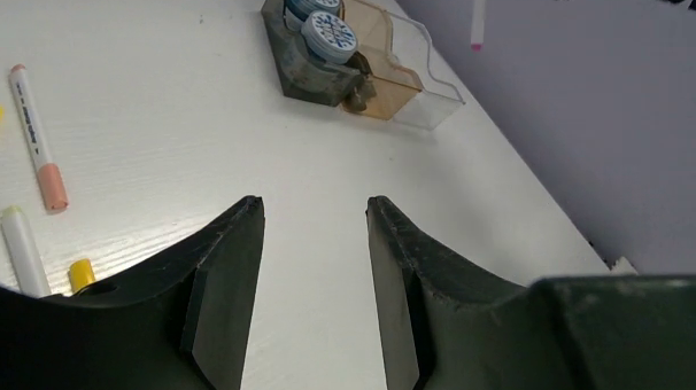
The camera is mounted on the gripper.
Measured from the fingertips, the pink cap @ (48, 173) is 23.7 cm away.
